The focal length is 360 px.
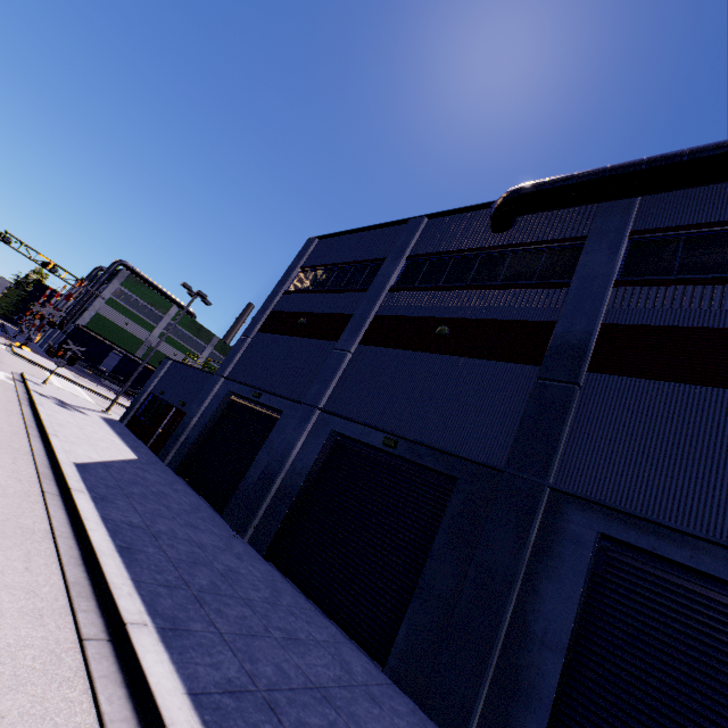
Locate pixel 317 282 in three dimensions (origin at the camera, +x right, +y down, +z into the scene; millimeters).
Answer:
(-2468, -4357, 19500)

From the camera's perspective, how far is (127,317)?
52531 mm

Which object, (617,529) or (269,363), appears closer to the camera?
(617,529)

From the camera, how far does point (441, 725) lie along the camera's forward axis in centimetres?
662

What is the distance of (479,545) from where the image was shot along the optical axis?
7895mm

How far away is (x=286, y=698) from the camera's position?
5113 millimetres

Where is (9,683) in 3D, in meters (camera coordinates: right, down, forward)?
(-3.49, 3.15, 3.59)

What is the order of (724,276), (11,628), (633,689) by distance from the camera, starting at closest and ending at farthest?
(11,628), (633,689), (724,276)

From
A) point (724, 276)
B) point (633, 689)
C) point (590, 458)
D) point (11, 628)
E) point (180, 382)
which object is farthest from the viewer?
point (180, 382)

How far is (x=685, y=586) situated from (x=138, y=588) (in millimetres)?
9183

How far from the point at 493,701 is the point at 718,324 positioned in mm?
8848

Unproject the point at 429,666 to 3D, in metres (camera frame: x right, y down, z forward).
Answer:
(1.33, 6.13, 7.38)

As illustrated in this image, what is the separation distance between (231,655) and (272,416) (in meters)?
10.5

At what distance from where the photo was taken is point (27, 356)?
3247cm

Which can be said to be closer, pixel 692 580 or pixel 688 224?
pixel 692 580

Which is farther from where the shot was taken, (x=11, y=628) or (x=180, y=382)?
(x=180, y=382)

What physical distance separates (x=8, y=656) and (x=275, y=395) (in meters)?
11.7

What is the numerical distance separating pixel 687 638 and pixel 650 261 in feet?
27.8

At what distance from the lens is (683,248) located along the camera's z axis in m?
9.38

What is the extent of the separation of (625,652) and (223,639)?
22.1 ft

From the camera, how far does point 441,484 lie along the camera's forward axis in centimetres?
973

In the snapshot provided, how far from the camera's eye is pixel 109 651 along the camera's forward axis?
455 cm

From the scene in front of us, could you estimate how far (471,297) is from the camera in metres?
12.4
